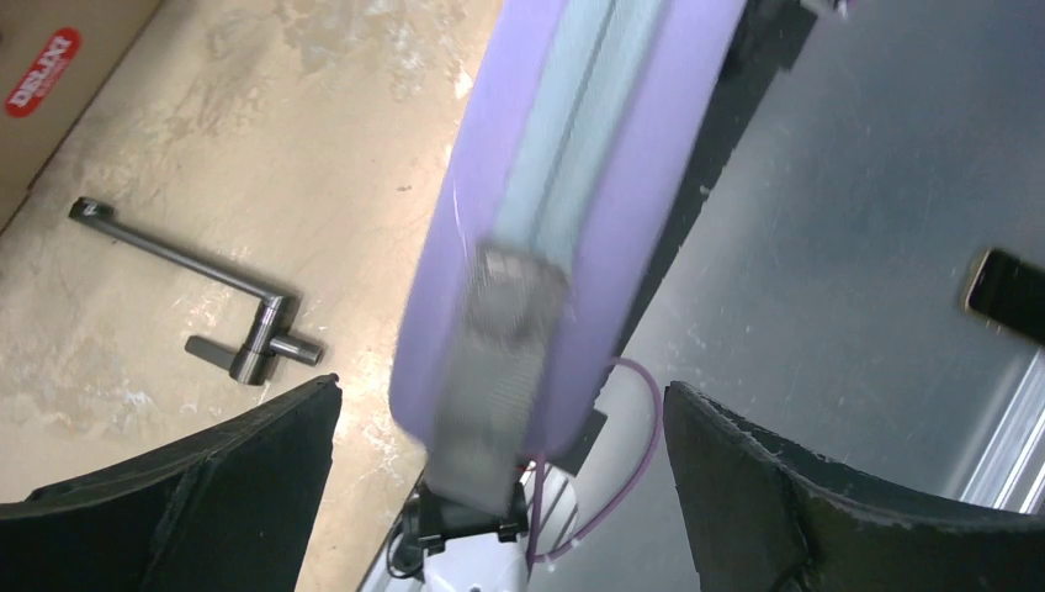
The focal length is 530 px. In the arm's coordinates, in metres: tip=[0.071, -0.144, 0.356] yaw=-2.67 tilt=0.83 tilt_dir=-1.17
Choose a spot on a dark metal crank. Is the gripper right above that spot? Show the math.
Dark metal crank: pixel (185, 262)
Where the gripper would land: (488, 321)
Offset right in the image ≈ -0.257 m
Offset up in the image ≈ 0.051 m
Image right, in the arm's axes = (cos(yaw), sin(yaw)) = (cos(-2.67), sin(-2.67)) = (-0.891, -0.454)
Image up, in the arm's axes = (-sin(yaw), cos(yaw)) = (0.454, -0.891)
Move = offset right · image right + offset up · image up = -0.257 · (-0.891, -0.454) + 0.051 · (0.454, -0.891) = (0.252, 0.071) m
Target = tip + move = (0.071, -0.144) + (0.252, 0.071) = (0.323, -0.073) m
Distance to move = √(0.252² + 0.071²) = 0.262 m
Lined up (within 0.02 m)? 0.262 ≥ 0.02, so no
